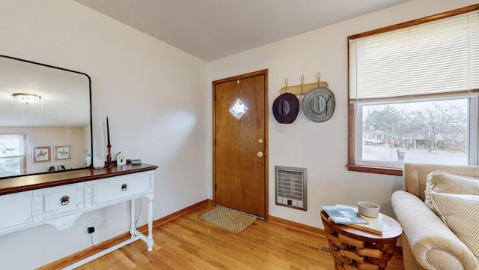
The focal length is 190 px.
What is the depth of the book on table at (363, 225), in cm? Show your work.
Endpoints: (322, 209), (383, 224)
Physical size: about 40.4 cm
Apparent size = sqrt((383 - 322)^2 + (224 - 209)^2) = 63 px
Depth = focal length * physical size / apparent size = 190 * 40.4 / 63 = 121.8 cm
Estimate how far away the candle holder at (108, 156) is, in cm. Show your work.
Endpoints: (109, 144), (108, 167)
Physical size: about 23.3 cm
Apparent size = sqrt((109 - 108)^2 + (167 - 144)^2) = 23 px
Depth = focal length * physical size / apparent size = 190 * 23.3 / 23 = 192.5 cm
